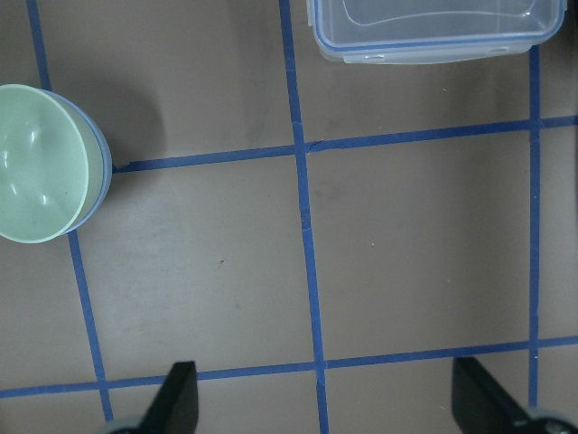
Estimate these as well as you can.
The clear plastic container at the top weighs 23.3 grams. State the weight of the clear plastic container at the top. 23.3 grams
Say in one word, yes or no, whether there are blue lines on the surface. Yes
What's the as-the-crow-flies distance from the spot at (480, 308) to the green bowl at (35, 164)? Measure in millimeters. Leave out the unit. 488
What's the depth to the green bowl at (35, 164)? Measure in millimeters. Leave out the unit. 419
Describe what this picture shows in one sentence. A round container with a pale green inside and a clear plastic container with a blue rim sit on a grey-brown surface marked with a grid of blue lines, with dark gripper fingers at the bottom edge.
